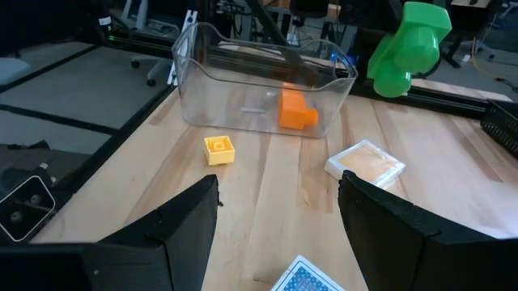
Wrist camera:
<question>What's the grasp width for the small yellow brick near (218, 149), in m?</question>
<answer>0.035 meters</answer>
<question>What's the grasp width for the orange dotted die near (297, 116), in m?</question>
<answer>0.052 meters</answer>
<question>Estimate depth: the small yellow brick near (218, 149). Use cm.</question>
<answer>32.7 centimeters</answer>
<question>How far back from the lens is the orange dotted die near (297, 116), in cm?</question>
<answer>38.3 centimeters</answer>
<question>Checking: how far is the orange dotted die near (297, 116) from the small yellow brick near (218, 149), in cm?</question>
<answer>12.8 centimeters</answer>
